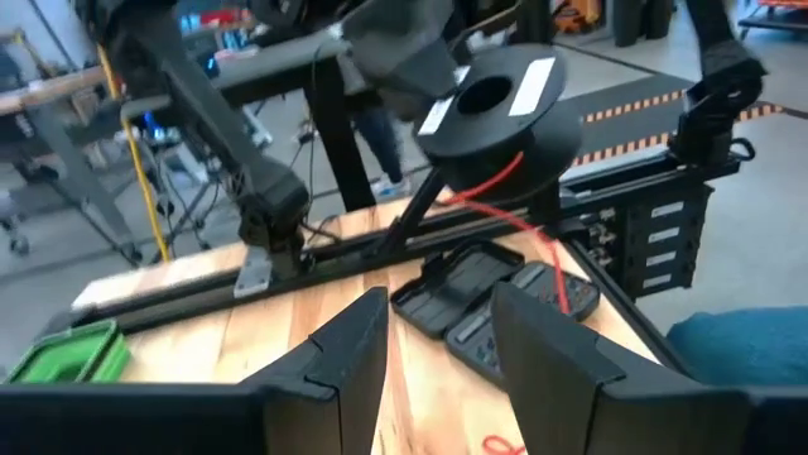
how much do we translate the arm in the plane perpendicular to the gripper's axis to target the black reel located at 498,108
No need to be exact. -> Shift it 0.03 m to the right and 0.05 m up.
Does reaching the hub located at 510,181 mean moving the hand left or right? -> Right for the hub located at 510,181.
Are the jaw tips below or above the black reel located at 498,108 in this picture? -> In the picture, the jaw tips are below the black reel located at 498,108.
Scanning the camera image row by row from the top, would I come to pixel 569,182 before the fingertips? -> Yes.
